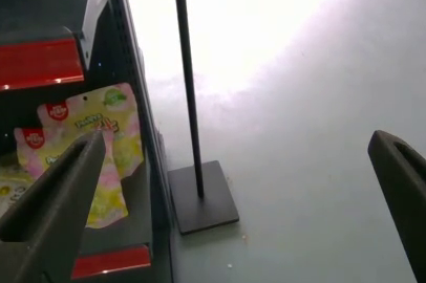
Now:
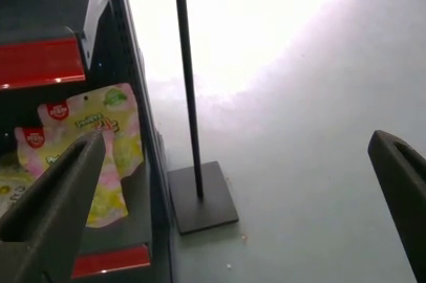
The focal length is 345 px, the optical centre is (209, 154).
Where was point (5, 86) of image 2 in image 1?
[5, 87]
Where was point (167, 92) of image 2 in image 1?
[167, 91]
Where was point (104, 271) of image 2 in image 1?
[105, 272]
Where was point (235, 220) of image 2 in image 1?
[236, 220]
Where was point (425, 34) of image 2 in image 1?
[425, 32]
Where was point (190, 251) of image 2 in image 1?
[191, 251]
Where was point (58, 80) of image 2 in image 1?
[57, 80]
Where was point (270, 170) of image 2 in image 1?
[270, 169]
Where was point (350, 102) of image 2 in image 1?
[351, 100]
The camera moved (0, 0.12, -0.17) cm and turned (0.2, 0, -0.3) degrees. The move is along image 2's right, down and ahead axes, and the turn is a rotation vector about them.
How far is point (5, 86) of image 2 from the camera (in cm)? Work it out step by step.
In image 1: (5, 87)
Lens distortion: small
Without the rotation = (5, 87) rotated by (-0.2, 0, 0.3) degrees = (5, 87)
Parallax in y = 87 - 86 = 1 px, too small to triangulate
Estimated depth ≈ 33.4 cm
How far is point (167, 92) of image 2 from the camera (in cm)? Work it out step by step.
In image 1: (167, 91)
Lens distortion: small
Without the rotation = (167, 91) rotated by (-0.2, 0, 0.3) degrees = (167, 92)
Parallax in x = 167 - 167 = 0 px, too small to triangulate
Estimated depth ≈ 175.7 cm
